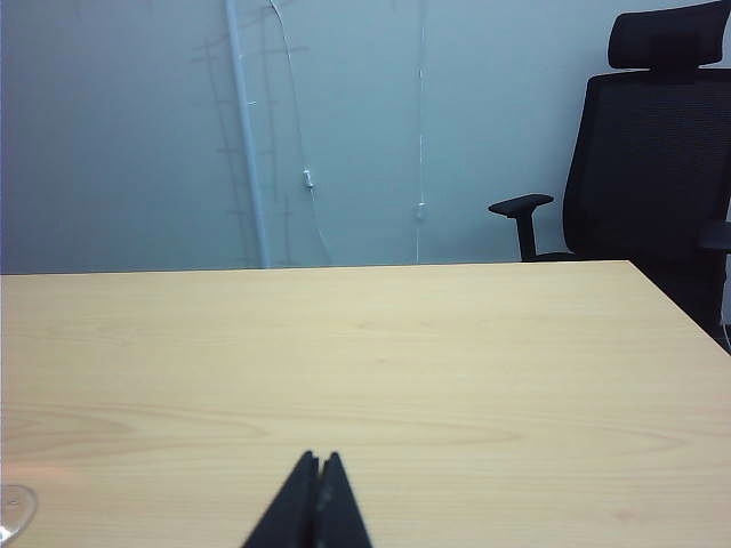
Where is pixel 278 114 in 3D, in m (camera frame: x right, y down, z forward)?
(-0.328, -0.551, 1.819)

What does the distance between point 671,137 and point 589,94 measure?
1.026 feet

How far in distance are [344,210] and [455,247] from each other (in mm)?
429

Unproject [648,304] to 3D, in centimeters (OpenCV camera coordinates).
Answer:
(30.5, 3.5, 57.7)

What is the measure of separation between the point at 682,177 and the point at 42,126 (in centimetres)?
209.1

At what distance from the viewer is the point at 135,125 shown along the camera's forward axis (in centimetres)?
187.0

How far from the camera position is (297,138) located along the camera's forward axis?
184.1 centimetres

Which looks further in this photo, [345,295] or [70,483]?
[345,295]

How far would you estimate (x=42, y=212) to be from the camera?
2029 millimetres

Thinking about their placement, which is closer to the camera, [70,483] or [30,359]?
[70,483]

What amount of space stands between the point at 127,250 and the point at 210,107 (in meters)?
0.674

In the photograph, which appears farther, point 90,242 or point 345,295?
point 90,242

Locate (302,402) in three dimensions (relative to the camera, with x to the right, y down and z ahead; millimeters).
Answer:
(-59, 110, 441)

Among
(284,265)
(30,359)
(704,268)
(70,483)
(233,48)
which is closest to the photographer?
(70,483)

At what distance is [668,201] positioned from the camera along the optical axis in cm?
137.4

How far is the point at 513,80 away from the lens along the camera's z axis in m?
1.690

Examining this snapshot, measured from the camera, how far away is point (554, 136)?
1731 mm

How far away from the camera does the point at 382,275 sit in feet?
2.333

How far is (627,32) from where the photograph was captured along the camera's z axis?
4.569 ft

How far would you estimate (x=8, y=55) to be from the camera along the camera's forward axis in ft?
5.937

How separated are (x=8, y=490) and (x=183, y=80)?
1693mm

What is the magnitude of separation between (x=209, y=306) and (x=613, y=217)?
1262mm

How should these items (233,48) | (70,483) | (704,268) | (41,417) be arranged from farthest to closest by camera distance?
(233,48) → (704,268) → (41,417) → (70,483)
